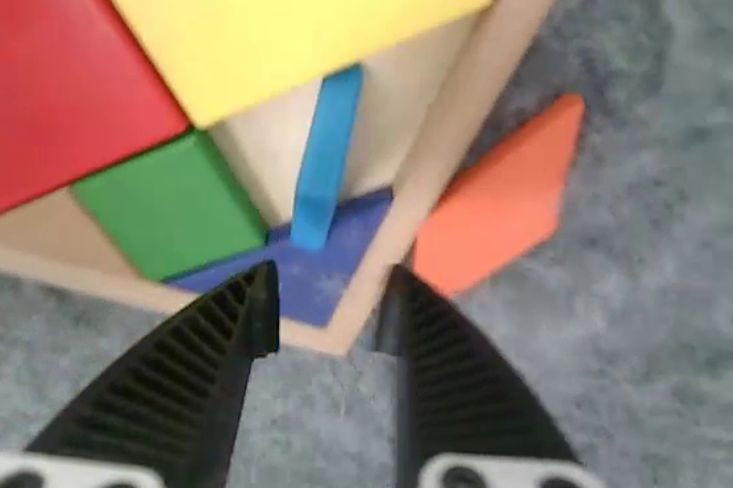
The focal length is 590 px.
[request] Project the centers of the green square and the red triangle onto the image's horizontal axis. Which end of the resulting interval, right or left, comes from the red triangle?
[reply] left
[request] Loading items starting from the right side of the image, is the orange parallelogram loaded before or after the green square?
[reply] before
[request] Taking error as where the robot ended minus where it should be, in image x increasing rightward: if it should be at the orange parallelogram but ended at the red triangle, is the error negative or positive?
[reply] negative
